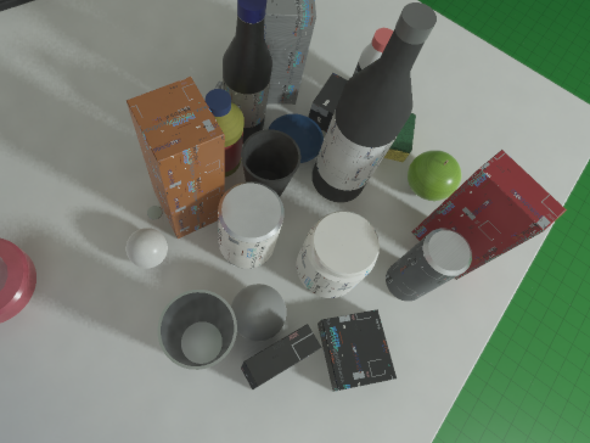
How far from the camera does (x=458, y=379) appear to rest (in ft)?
1.967

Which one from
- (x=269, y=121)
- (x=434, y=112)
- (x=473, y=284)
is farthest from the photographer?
(x=434, y=112)

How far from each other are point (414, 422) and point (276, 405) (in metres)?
0.164

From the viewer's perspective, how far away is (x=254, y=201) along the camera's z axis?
0.528 meters

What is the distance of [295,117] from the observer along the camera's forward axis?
27.15 inches

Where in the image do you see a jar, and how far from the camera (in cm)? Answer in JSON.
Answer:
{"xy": [337, 253], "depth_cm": 52.6}

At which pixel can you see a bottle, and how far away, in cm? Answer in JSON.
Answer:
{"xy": [371, 111], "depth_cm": 48.1}

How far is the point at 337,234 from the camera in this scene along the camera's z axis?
0.534 metres

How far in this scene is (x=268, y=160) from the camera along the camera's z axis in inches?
25.29

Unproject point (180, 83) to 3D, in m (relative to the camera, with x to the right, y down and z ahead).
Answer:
(-0.112, -0.135, 0.454)

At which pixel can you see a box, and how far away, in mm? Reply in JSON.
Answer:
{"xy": [494, 211], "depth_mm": 512}

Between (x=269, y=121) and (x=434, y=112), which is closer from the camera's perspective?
(x=269, y=121)

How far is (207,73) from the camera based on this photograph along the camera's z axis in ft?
2.345

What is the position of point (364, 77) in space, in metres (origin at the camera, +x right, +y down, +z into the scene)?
(0.068, -0.143, 0.475)

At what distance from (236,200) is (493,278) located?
36.9 cm

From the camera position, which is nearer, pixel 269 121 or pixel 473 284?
pixel 473 284

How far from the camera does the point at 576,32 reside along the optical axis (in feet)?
6.781

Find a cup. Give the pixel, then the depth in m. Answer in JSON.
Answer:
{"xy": [270, 158], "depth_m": 0.639}

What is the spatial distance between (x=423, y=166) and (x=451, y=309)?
190 mm

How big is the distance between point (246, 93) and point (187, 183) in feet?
0.500

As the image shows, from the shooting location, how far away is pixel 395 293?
61.4cm
